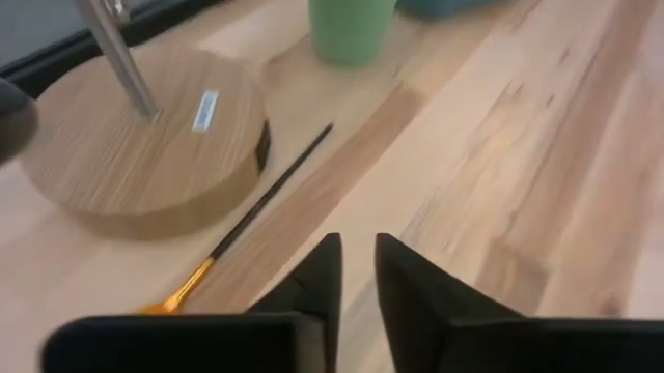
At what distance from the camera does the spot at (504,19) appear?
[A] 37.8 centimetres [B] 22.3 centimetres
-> A
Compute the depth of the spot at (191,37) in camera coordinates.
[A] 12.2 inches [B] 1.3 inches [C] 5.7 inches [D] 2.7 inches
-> A
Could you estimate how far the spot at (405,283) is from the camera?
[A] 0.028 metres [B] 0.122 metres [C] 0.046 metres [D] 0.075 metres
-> D
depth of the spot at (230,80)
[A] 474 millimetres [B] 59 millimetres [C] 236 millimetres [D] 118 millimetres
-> C
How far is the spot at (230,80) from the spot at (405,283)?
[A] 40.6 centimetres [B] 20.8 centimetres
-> B
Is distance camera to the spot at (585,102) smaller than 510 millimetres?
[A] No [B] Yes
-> B
